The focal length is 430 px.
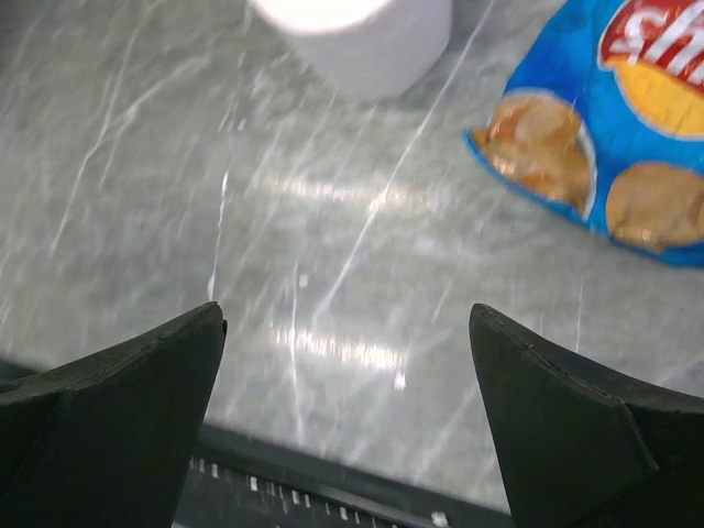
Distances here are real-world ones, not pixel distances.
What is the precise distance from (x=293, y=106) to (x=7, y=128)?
1.106 feet

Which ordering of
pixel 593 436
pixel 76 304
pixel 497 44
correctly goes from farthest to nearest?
pixel 76 304
pixel 497 44
pixel 593 436

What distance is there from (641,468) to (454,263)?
0.830 ft

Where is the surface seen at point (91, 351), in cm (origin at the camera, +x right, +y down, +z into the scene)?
(-26.1, 8.7, 41.5)

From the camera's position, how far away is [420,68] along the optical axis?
0.30 m

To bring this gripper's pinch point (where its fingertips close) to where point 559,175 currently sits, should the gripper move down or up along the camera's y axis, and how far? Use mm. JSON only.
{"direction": "up", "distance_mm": 72}

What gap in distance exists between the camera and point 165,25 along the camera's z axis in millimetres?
389

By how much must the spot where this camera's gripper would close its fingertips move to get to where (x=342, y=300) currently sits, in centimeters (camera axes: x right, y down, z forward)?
(-0.8, 1.1, 18.5)

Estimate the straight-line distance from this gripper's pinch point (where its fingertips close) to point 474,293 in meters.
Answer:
0.18

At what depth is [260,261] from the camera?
14.05 inches

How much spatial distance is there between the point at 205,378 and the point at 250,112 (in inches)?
11.15

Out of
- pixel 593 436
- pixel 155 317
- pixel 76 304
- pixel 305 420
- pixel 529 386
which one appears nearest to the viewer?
pixel 593 436

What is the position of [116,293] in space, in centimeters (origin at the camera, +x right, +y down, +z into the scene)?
(-23.1, 2.9, 40.5)

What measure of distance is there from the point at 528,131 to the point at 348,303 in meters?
0.17

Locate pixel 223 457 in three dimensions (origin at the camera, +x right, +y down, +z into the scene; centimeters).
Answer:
(-11.8, 16.8, 37.0)

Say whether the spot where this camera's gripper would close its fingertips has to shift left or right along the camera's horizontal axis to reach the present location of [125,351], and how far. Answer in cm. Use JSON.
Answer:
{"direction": "left", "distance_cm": 4.8}

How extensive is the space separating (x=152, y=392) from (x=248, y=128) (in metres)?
0.30

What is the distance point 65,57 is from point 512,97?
1.423 feet

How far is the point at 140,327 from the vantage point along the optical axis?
0.40 meters

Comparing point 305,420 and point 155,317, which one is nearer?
point 305,420

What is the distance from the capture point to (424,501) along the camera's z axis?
31.7 cm

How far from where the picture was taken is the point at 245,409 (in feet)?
1.18

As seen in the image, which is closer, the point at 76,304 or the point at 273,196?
the point at 273,196

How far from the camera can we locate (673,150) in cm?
24.9

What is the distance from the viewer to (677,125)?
0.25 meters

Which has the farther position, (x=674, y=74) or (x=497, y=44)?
(x=497, y=44)

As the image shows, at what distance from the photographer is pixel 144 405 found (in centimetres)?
9.6
